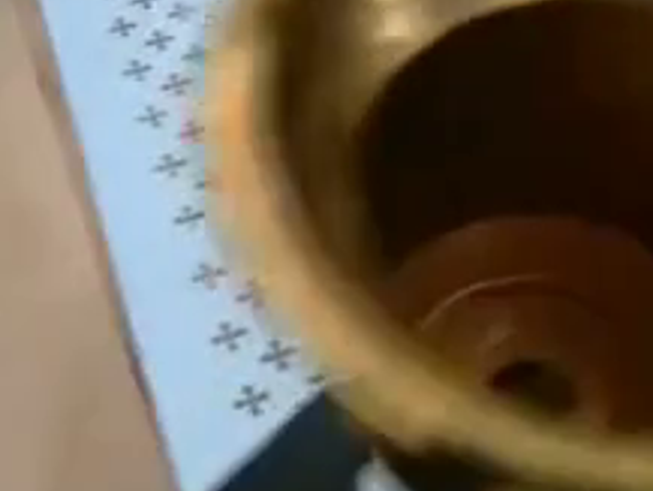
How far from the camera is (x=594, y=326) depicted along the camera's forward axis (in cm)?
10.1

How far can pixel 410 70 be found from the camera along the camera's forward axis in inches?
3.38

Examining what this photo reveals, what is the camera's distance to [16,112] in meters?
0.445

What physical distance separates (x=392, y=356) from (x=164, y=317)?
0.515 ft

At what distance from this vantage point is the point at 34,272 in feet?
1.314

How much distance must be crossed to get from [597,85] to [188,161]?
0.151 metres

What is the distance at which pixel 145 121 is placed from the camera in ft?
0.780

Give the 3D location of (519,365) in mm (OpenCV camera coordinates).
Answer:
(20, 12, 101)

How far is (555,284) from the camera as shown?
0.337 feet

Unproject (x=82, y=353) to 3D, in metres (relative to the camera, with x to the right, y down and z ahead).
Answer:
(-0.094, 0.042, 0.379)

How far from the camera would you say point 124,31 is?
10.02 inches

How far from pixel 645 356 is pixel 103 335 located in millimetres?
310

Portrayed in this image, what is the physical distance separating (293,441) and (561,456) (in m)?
0.038

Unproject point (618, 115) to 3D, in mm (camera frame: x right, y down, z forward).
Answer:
(28, -12, 93)

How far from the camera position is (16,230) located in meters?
0.412

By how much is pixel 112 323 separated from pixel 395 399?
1.126ft

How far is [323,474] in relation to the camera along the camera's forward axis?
8.0 centimetres
